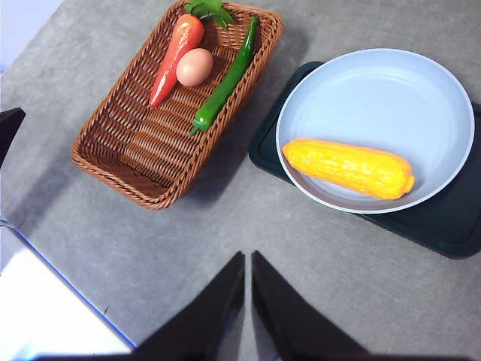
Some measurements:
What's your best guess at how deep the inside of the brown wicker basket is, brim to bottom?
Approximately 52 millimeters

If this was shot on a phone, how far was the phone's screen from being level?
Approximately 30 deg

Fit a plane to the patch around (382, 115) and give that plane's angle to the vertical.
Approximately 87 deg

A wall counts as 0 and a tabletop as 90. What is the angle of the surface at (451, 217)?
Approximately 89 deg

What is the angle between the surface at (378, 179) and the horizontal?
Approximately 32 deg

